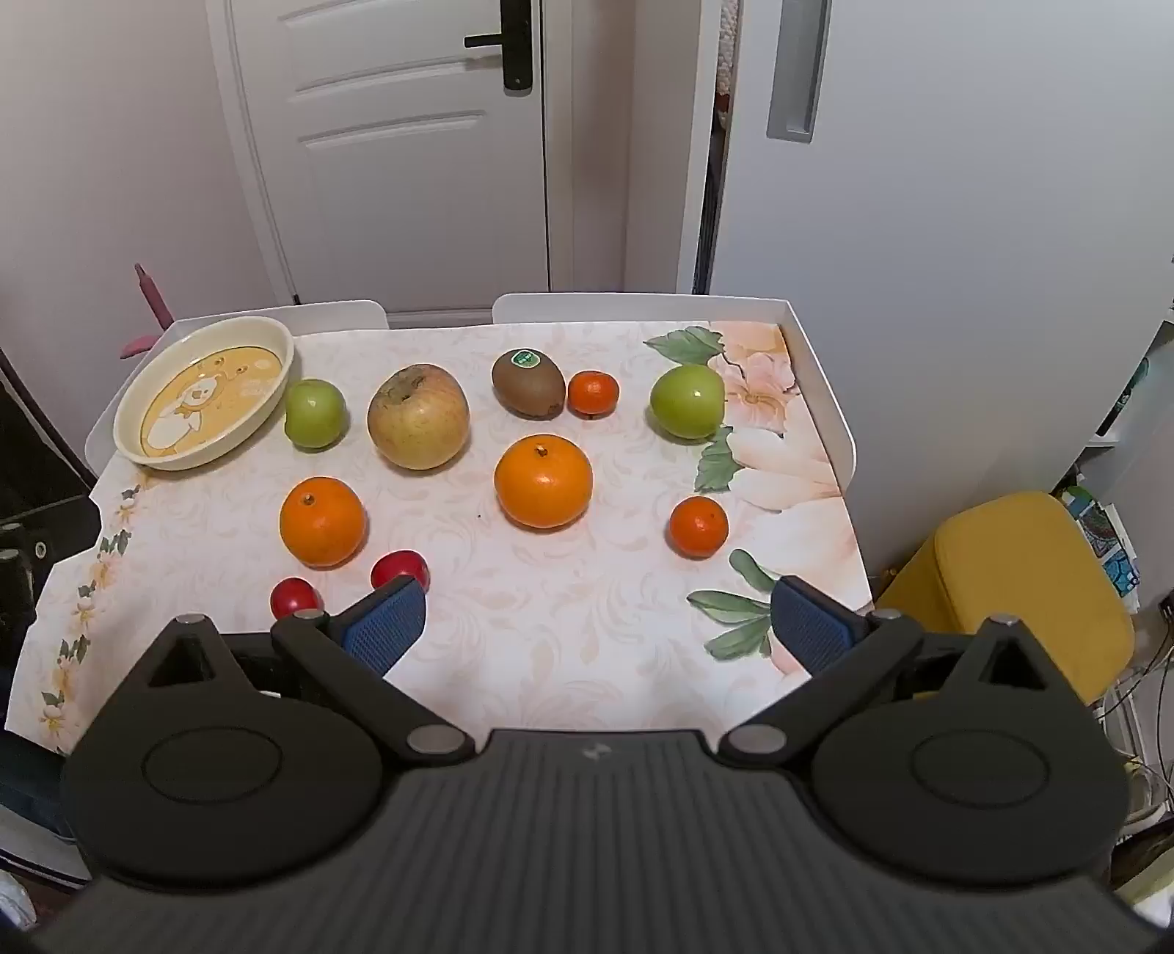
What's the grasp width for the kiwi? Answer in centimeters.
5.6 cm
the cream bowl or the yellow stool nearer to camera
the cream bowl
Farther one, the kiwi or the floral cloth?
the kiwi
